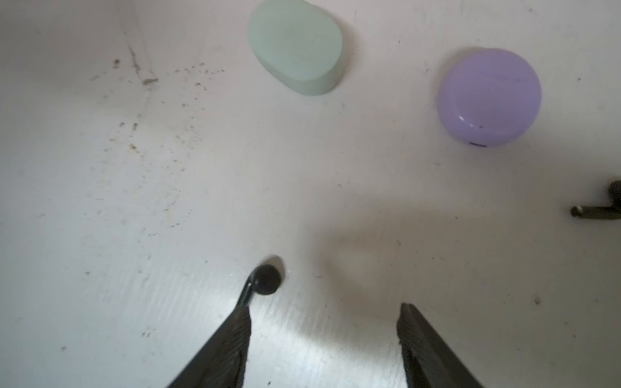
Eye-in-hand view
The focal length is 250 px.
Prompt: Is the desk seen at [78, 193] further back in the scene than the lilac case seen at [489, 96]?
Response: Yep.

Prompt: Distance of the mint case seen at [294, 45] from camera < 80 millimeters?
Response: Nope.

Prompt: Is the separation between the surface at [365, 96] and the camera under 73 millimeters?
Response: Nope.

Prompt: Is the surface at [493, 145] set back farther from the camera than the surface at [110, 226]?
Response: Nope.

